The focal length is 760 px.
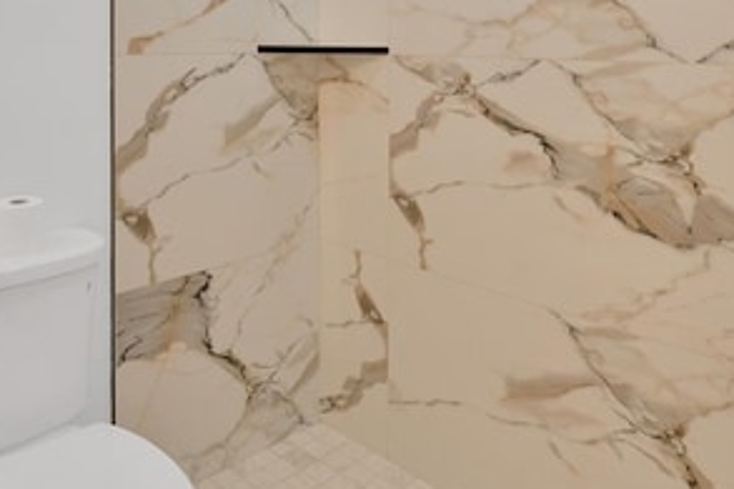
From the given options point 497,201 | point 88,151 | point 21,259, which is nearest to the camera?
point 21,259

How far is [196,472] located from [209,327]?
0.41m

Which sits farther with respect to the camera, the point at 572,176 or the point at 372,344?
the point at 372,344

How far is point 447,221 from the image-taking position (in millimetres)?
2210

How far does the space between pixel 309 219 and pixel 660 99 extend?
1072 mm

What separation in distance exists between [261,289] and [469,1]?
102cm

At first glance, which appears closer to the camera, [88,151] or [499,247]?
[88,151]

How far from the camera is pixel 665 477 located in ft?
6.51

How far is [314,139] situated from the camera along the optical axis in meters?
2.44

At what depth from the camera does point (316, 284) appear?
8.34 ft

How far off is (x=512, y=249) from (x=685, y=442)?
21.4 inches

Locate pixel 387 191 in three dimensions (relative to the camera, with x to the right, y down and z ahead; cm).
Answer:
(5, -16, 232)

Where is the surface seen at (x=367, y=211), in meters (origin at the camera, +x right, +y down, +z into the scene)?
(-0.01, -0.10, 2.39)

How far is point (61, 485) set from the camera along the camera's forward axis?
56.6 inches

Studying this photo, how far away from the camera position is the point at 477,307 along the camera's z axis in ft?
7.22

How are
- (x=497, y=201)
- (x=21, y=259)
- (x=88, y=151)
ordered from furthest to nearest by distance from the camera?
(x=497, y=201)
(x=88, y=151)
(x=21, y=259)

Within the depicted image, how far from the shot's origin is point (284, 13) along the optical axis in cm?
225

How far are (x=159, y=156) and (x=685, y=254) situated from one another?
49.1 inches

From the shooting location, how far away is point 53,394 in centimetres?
160

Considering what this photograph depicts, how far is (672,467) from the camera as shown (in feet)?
6.47

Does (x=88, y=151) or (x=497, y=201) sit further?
(x=497, y=201)

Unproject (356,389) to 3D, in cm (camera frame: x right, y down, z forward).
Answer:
(-5, 45, 253)

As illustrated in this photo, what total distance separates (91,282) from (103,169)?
33 cm
